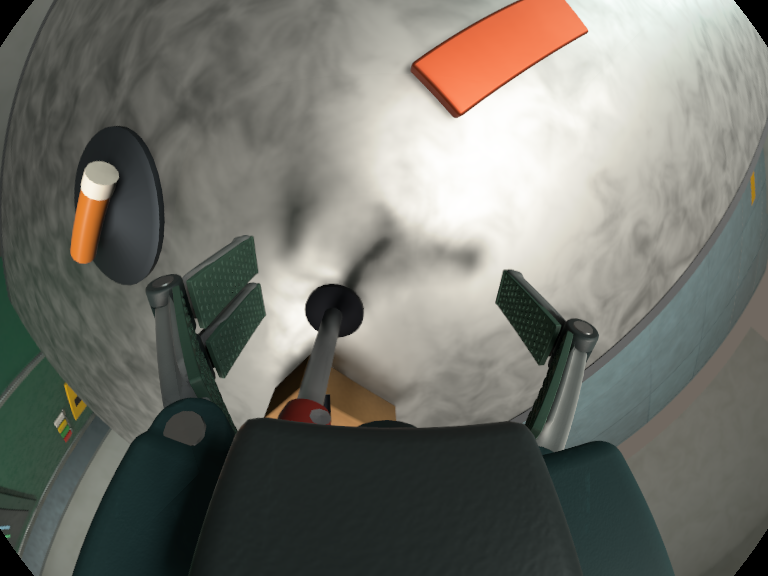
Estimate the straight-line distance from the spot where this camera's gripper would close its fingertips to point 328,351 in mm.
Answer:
59

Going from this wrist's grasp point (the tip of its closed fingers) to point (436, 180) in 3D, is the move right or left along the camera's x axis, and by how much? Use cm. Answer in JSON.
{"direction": "right", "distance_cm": 4.1}

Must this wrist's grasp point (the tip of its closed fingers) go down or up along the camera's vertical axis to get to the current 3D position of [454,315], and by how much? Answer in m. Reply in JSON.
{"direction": "down", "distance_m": 0.029}

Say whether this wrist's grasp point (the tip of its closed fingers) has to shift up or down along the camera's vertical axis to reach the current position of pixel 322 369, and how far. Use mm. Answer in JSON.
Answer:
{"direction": "down", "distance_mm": 55}

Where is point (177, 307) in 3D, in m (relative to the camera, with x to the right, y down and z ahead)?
(-0.076, 0.007, 0.081)

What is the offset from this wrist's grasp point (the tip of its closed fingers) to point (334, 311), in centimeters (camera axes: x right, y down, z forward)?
(-3.8, 2.3, 4.6)

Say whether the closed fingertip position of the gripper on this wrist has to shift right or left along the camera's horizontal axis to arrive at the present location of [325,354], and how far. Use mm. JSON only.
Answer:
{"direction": "left", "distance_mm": 36}

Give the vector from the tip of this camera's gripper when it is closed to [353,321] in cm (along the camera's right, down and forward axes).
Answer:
(-2.4, 3.3, 5.8)

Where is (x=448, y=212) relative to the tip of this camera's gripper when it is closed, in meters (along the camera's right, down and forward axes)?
(0.052, -0.054, 0.024)

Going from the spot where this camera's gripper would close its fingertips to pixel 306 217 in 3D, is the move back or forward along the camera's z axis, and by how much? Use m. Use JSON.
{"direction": "forward", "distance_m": 0.025}

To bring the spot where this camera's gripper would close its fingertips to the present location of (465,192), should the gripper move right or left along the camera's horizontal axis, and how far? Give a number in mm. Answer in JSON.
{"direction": "right", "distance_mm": 64}

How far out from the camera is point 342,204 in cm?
19.7

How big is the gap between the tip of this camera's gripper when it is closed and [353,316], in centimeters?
6.6

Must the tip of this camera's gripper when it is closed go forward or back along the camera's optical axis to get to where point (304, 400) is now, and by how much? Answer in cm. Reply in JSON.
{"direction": "back", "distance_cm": 4.5}

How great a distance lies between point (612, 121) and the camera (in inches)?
6.00

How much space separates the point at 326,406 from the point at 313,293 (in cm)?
9.5

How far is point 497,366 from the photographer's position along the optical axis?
0.27 meters

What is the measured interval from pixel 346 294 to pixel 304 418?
0.12 metres

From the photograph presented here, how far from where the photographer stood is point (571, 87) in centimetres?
14.5
